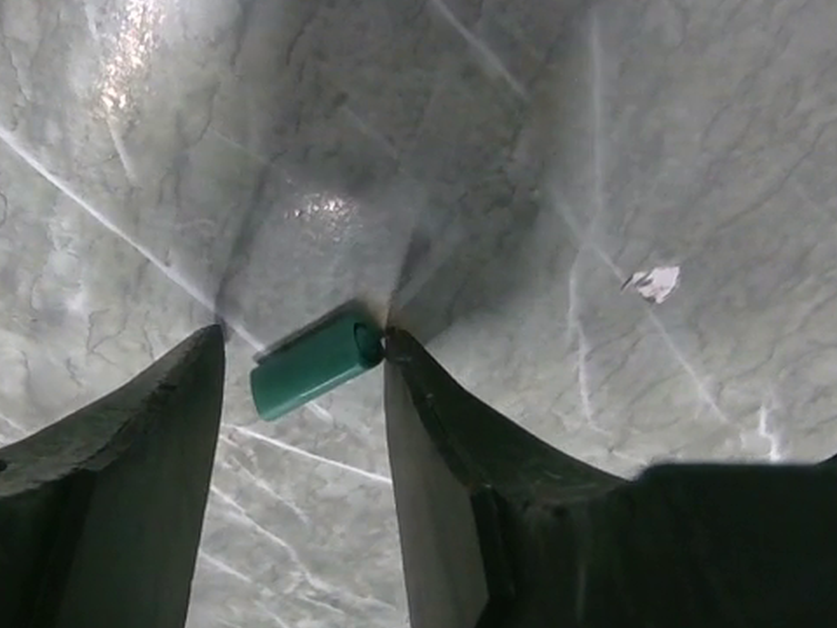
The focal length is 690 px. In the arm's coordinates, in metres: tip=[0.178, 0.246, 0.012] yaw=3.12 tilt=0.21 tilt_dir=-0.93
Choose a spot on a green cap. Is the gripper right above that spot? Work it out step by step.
Green cap: at (314, 367)
Going straight down, the gripper lands at: (300, 348)
Error right in the picture ≈ 0.003 m
Error up in the picture ≈ -0.001 m
Picture right, in the arm's axes = (cos(yaw), sin(yaw)) = (cos(3.12), sin(3.12)) = (-1.000, 0.022)
Picture up, in the arm's axes = (-sin(yaw), cos(yaw)) = (-0.022, -1.000)
Move = error right × picture right + error up × picture up = 0.003 × (-1.000, 0.022) + (-0.001) × (-0.022, -1.000) = (-0.003, 0.001) m
New position = tip + move = (0.178, 0.246) + (-0.003, 0.001) = (0.175, 0.247) m
Length of the move = √((-0.003)² + 0.001²) = 0.003 m
Lined up (within 0.02 m)? 0.003 < 0.02, so yes
